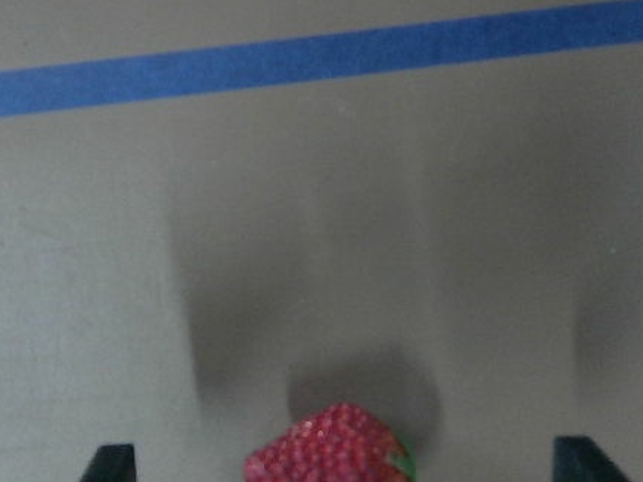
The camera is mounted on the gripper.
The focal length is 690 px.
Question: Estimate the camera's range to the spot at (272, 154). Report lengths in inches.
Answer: about 6.3 inches

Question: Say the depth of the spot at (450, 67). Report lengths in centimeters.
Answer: about 15.9 centimeters

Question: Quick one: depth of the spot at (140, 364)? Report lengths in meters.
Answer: about 0.168 meters

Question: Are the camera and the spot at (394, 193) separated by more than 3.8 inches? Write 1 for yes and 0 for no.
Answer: 1

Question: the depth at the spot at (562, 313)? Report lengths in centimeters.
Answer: about 17.6 centimeters

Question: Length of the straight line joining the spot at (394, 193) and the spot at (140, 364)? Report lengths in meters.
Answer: about 0.075 meters

